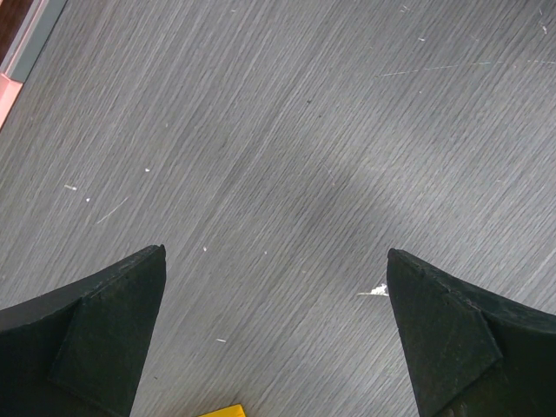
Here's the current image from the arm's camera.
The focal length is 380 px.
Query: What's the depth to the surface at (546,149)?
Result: ~230 millimetres
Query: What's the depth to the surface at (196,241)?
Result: ~277 millimetres
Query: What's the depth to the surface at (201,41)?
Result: ~266 millimetres
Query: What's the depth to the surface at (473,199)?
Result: ~240 millimetres
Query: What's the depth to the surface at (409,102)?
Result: ~243 millimetres
